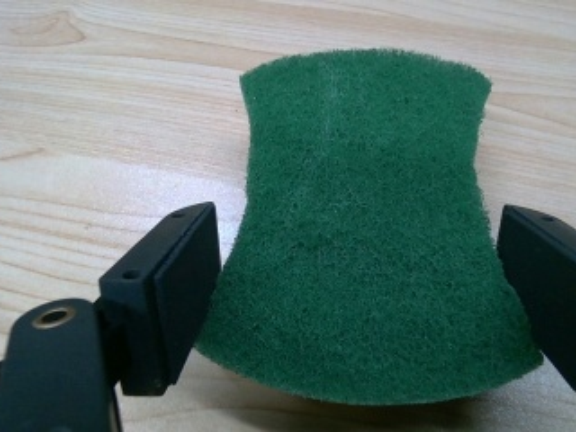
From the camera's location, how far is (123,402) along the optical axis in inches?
4.21

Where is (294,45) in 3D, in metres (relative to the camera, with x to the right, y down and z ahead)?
(0.003, -0.074, 0.170)

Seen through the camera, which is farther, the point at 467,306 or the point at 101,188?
the point at 101,188

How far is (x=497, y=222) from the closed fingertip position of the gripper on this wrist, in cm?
4.8

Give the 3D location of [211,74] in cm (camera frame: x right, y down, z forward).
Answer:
(-3.1, -5.9, 16.6)

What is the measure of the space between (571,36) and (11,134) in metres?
0.23

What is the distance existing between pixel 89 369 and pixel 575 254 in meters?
0.08

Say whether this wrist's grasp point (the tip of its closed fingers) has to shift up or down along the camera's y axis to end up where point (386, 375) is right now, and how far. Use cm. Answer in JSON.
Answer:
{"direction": "down", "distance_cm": 2.3}

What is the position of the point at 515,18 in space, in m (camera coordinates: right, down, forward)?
(0.101, -0.087, 0.163)

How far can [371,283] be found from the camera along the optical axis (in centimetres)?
8.4

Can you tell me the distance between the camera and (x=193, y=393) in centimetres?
10.7

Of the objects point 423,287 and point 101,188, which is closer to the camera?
point 423,287

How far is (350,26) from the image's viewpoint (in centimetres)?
17.2

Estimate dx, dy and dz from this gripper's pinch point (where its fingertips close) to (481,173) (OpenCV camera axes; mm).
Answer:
(47, -23, 17)

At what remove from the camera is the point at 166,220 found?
3.51 inches

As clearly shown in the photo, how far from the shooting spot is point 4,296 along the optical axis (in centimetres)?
12.8

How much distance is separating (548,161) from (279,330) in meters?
0.11

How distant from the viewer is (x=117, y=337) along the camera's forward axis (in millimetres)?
67

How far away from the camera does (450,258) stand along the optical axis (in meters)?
0.08

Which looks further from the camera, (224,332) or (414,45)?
(414,45)

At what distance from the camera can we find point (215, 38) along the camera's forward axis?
0.18m

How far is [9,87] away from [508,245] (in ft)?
0.66

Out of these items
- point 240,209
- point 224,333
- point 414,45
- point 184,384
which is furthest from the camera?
point 414,45

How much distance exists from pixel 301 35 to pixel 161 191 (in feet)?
0.30

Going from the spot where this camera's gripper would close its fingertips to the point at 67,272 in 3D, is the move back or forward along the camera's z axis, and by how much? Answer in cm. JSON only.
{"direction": "forward", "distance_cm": 1.8}

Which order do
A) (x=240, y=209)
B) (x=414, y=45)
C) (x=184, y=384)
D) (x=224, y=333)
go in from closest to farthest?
1. (x=224, y=333)
2. (x=184, y=384)
3. (x=240, y=209)
4. (x=414, y=45)
